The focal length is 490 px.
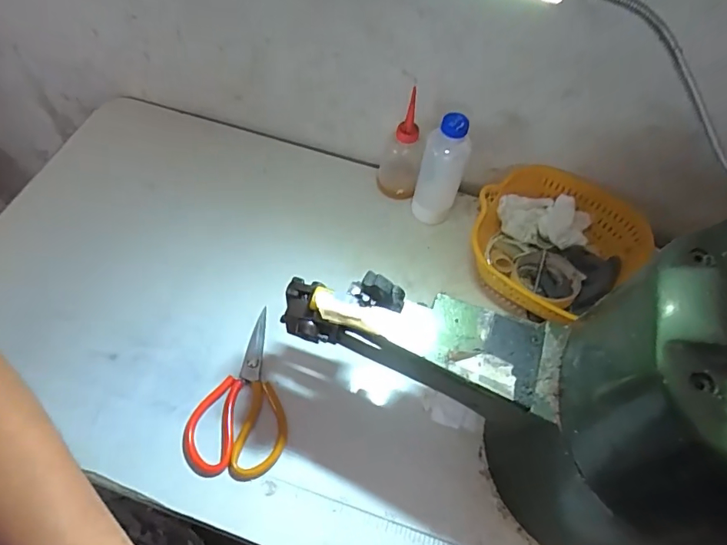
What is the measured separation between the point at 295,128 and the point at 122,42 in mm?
292

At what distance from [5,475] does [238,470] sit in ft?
0.96

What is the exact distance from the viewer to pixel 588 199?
67.6 centimetres

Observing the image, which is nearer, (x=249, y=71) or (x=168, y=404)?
(x=168, y=404)

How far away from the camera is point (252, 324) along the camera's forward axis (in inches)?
24.71

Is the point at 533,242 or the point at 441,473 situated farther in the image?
the point at 533,242

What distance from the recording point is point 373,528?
510 mm

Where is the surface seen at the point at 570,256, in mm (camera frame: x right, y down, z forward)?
(291, -22, 682)

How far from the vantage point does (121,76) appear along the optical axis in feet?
2.64

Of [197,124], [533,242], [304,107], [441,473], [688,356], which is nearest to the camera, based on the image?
[688,356]

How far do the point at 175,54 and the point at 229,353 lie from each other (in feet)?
1.53

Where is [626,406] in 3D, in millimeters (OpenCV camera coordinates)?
(186, 95, 343)

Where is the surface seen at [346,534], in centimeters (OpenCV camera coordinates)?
(-1.7, 27.5, 50.8)

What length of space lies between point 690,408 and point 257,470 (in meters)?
0.41

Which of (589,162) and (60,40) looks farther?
(60,40)

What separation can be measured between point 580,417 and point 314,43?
0.54m

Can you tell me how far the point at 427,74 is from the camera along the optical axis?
615 mm

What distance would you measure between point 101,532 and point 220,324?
0.38 m

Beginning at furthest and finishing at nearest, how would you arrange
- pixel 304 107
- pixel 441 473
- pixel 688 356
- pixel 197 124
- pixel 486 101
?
pixel 197 124 → pixel 304 107 → pixel 486 101 → pixel 441 473 → pixel 688 356

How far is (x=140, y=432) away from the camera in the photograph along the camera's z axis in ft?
1.77

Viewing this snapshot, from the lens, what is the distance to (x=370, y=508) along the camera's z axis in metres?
0.52

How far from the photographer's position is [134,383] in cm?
57.4

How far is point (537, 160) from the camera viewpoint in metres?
0.67
